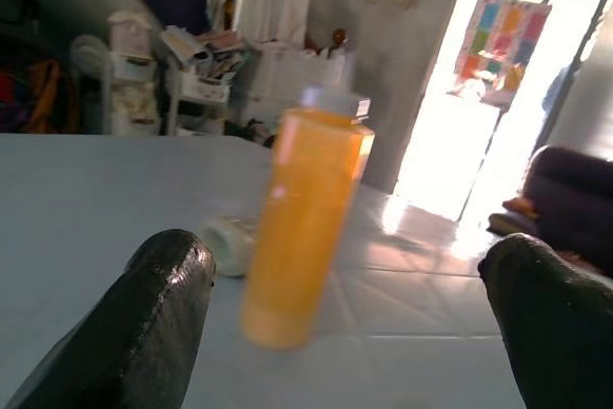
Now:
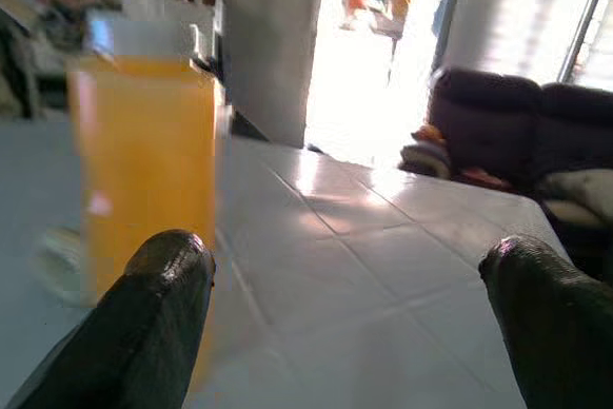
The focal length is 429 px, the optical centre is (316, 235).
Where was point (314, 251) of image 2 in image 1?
[397, 279]
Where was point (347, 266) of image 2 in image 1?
[423, 296]
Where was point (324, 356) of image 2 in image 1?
[396, 354]
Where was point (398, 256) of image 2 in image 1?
[470, 299]
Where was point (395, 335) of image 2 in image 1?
[457, 355]
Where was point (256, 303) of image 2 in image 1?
[346, 304]
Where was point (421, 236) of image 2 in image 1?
hidden
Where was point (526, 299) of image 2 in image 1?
on the gripper
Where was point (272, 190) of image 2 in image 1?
[366, 224]
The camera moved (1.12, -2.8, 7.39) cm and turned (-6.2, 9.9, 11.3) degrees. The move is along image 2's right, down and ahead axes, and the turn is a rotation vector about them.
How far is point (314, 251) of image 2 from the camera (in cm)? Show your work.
Same point in image 1: (397, 279)
Lens distortion: small
With the camera's turn undone = (397, 279) rotated by (6.2, -9.9, -11.3) degrees = (325, 223)
Parallax in y = 223 - 251 = -28 px
Pixels from centre = 223 - 235 = -12 px
Depth = (focal length · move down - pixels from centre · move ahead) / parallax = (429 · (-2.8) - (-12) · 7.39) / (-28) = (-1201.2 - (-88.68)) / (-28) = -1112.52 / (-28) = 39.7 cm
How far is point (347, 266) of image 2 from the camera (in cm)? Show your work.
Same point in image 1: (423, 296)
Lens distortion: small
With the camera's turn undone = (423, 296) rotated by (6.2, -9.9, -11.3) degrees = (352, 234)
Parallax in y = 234 - 266 = -32 px
Pixels from centre = 234 - 235 = -1 px
Depth = (focal length · move down - pixels from centre · move ahead) / parallax = (429 · (-2.8) - (-1) · 7.39) / (-32) = (-1201.2 - (-7.39)) / (-32) = -1193.81 / (-32) = 37.3 cm
